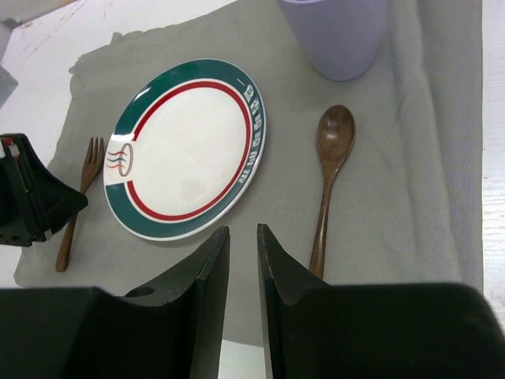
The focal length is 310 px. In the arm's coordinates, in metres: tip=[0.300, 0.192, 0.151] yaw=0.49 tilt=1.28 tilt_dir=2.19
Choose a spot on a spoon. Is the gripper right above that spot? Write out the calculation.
Spoon: at (330, 174)
Spot straight below the gripper: (308, 264)
Error right in the picture ≈ 0.025 m
Error up in the picture ≈ 0.070 m
Picture right, in the arm's axes = (cos(yaw), sin(yaw)) = (cos(0.49), sin(0.49)) = (0.882, 0.471)
Picture up, in the arm's axes = (-sin(yaw), cos(yaw)) = (-0.471, 0.882)
Move = error right × picture right + error up × picture up = 0.025 × (0.882, 0.471) + 0.070 × (-0.471, 0.882) = (-0.011, 0.074) m
Goal = tip + move = (0.300, 0.192) + (-0.011, 0.074) = (0.289, 0.266) m
Length of the move = √((-0.011)² + 0.074²) = 0.075 m
Lined up (within 0.02 m)? 0.075 ≥ 0.02, so no
